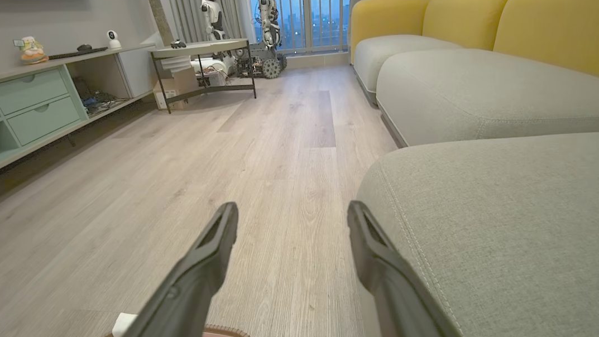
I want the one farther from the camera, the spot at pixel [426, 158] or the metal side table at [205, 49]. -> The metal side table at [205, 49].
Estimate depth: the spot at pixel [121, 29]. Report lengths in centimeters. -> About 238.2 centimeters.
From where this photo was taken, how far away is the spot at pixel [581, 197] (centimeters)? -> About 33.5 centimeters.
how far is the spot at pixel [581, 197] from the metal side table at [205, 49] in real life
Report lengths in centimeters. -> About 212.7 centimeters.
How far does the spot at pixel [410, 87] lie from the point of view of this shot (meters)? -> About 1.095 meters.
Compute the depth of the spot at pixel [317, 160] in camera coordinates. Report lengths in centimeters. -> About 128.6 centimeters.
